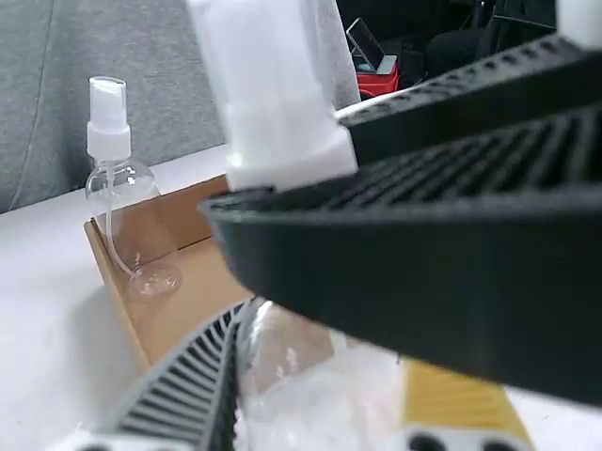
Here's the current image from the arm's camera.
For this image, determine the depth of the point at x=3, y=167.
A: 41.6cm
B: 24.0cm
A

Which one's further back, the point at x=114, y=344 or the point at x=7, y=216?
A: the point at x=114, y=344
B: the point at x=7, y=216
B

Between the point at x=60, y=349 and the point at x=114, y=344, how far is it?
A: 8.4cm
B: 3.4cm
C: 5.4cm
B

How far off is the point at x=389, y=130 from the point at x=118, y=222?
A: 87.0cm
B: 170.1cm
C: 44.5cm
D: 22.7cm
D

Find the depth of the point at x=60, y=349.
A: 88.6cm
B: 49.2cm
C: 27.3cm
C

At what distance from the camera does the point at x=572, y=427 appear?
A: 35.0cm
B: 7.4cm
C: 12.4cm
D: 20.8cm
D

